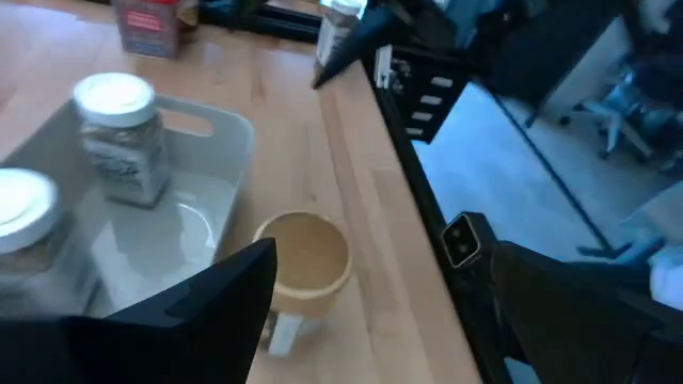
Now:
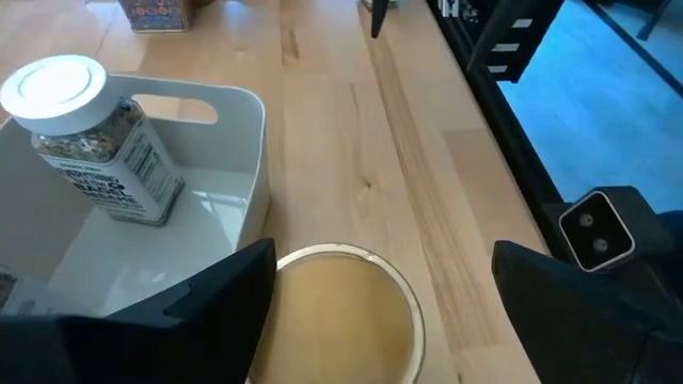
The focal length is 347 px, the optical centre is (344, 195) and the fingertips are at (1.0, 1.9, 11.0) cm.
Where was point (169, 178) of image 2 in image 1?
[164, 173]
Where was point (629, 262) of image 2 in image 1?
[477, 259]
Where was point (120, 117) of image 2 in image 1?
[151, 122]
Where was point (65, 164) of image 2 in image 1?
[101, 148]
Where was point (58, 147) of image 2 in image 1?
[103, 135]
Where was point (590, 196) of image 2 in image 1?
[459, 217]
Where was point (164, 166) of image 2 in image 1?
[164, 164]
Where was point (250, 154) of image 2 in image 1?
[233, 165]
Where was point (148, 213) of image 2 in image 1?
[145, 197]
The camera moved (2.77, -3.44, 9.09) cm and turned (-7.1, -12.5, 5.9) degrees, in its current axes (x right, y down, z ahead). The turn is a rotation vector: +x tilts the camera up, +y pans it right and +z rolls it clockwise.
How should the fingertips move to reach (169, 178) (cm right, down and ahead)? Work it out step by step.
Same point in image 1: (164, 173)
Lens distortion: small
Corrected for the turn = (164, 173) rotated by (7.1, 12.5, -5.9) degrees = (247, 147)
Disparity in x = 247 - 169 = 78 px
Pixels from centre = 247 - 344 = -97 px
Depth = (focal length × move right - pixels from centre × move ahead) / disparity = (347 × 2.77 - (-97) × 9.09) / 78 = (961.19 - (-881.73)) / 78 = 1842.92 / 78 = 23.6 cm
Right of the camera = (x - centre x) × depth / focal length = (169 - 344) × 23.6 / 347 = -11.9 cm
Down from the camera = (y - centre y) × depth / focal length = (178 - 195) × 23.6 / 347 = -1.2 cm
Offset = (right, down, depth) - fingertips = (-11.9, -1.2, 23.6) - (1.0, 1.9, 11.0) = (-12.9, -3.1, 12.6) cm
Would the fingertips close on that exact spot? no
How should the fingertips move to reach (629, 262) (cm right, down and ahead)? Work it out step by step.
Same point in image 1: (477, 259)
Lens distortion: small
Corrected for the turn = (477, 259) rotated by (7.1, 12.5, -5.9) degrees = (575, 201)
Disparity in y = 201 - 262 = -61 px
Pixels from centre = 201 - 195 = 6 px
Depth = (focal length × move down - pixels from centre × move ahead) / disparity = (347 × (-3.44) - 6 × 9.09) / (-61) = (-1193.68 - 54.54) / (-61) = -1248.22 / (-61) = 20.5 cm
Right of the camera ≈ 17.1 cm
Down from the camera ≈ 4.0 cm
Offset = (right, down, depth) - fingertips = (17.1, 4.0, 20.5) - (1.0, 1.9, 11.0) = (16.1, 2.1, 9.5) cm
Would the fingertips close on that exact spot? no
